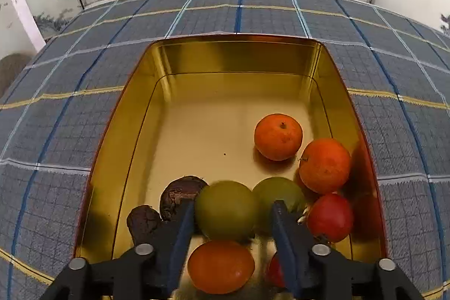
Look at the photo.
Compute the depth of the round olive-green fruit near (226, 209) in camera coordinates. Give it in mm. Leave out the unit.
115

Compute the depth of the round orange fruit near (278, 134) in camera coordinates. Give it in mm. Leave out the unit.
163

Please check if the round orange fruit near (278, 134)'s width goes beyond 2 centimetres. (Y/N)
Y

